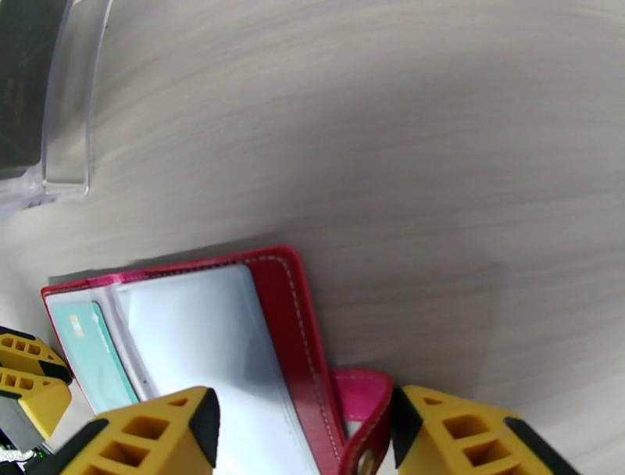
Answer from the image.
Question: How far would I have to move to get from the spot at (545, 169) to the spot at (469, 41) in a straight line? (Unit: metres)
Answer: Measured in 3D, the distance from the spot at (545, 169) to the spot at (469, 41) is 0.038 metres.

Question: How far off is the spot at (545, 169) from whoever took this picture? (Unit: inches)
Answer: Relative to the camera, the spot at (545, 169) sits at a depth of 2.6 inches.

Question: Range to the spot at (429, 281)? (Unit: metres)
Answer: The spot at (429, 281) is at a depth of 0.081 metres.

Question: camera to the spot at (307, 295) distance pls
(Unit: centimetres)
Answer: From the viewpoint of this photo, the spot at (307, 295) is 8.9 centimetres away.

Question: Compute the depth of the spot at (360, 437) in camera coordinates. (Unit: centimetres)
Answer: From where the picture was taken, the spot at (360, 437) is about 6.9 centimetres away.

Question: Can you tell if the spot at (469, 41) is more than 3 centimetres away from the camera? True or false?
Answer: true

